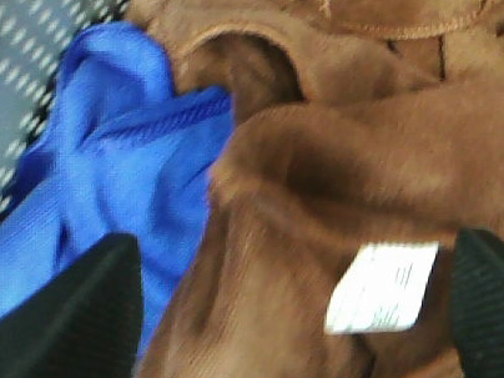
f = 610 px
how far should the hand go to the side and up or down to be in front of the white label
Roughly is fine. Reply in plain English.
It needs 25 millimetres right and 41 millimetres down.
Sideways, where's the blue cloth at 124,154 compared to the fingertips? Roughly is fine. Reply in plain English.
For the blue cloth at 124,154: 55 millimetres left.
how far do the fingers have to go forward to get to the white label
Roughly is fine. Reply in plain English.
Still 47 millimetres.
